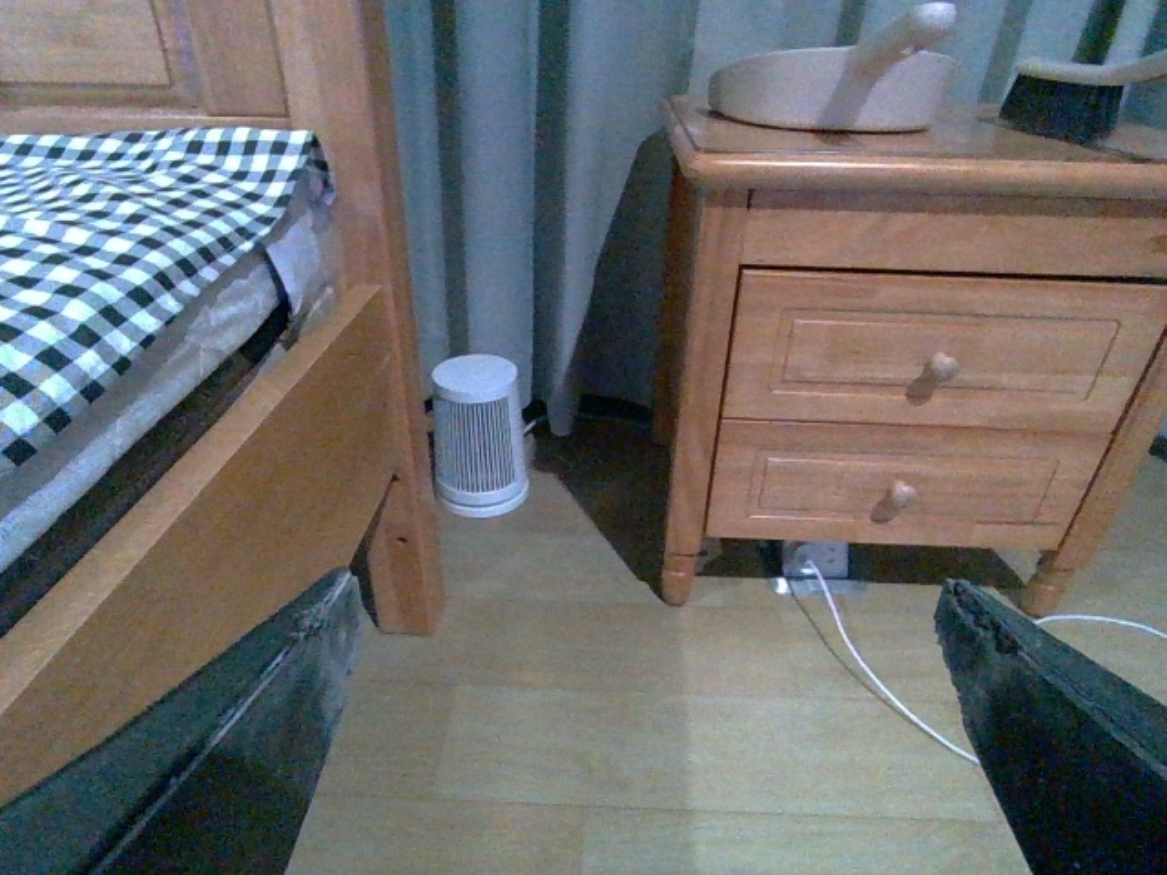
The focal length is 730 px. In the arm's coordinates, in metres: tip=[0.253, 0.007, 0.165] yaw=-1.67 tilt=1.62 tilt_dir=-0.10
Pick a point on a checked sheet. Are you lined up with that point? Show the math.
Checked sheet: pixel (110, 257)
Spot straight below the gripper: below the image
Offset right in the image ≈ -0.221 m
Offset up in the image ≈ 0.252 m
Image right, in the arm's axes = (cos(yaw), sin(yaw)) = (cos(-1.67), sin(-1.67)) = (-0.099, -0.995)
Image up, in the arm's axes = (-sin(yaw), cos(yaw)) = (0.995, -0.099)
Move = offset right × image right + offset up × image up = -0.221 × (-0.099, -0.995) + 0.252 × (0.995, -0.099) = (0.273, 0.195) m
Goal = tip + move = (0.253, 0.007) + (0.273, 0.195) = (0.526, 0.202) m
Length of the move = √(0.273² + 0.195²) = 0.335 m
Lined up (within 0.02 m)? 0.335 ≥ 0.02, so no
